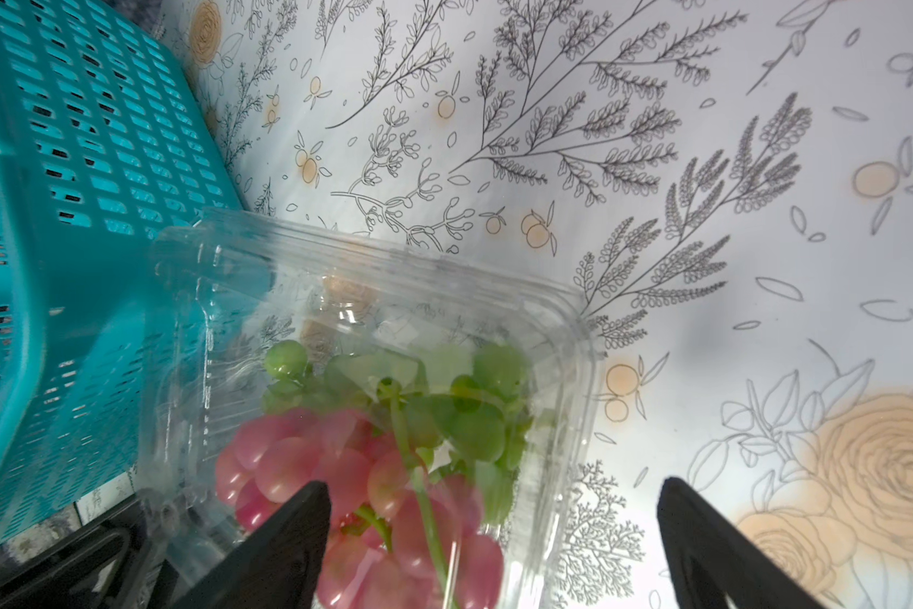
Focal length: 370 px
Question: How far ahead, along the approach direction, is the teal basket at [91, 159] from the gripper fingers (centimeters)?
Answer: For the fingertips to be even with the teal basket at [91, 159], the arm must advance 10.3 centimeters.

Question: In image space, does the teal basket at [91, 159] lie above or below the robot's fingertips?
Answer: In the image, the teal basket at [91, 159] is above the robot's fingertips.

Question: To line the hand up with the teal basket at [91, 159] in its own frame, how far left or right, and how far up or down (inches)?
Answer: In the gripper's own frame, pointing the fingers straight at the teal basket at [91, 159] calls for a shift of 6.9 inches to the left and 2.6 inches up.

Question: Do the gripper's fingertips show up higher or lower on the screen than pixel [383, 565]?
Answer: In the photo, the gripper's fingertips appear higher than pixel [383, 565].

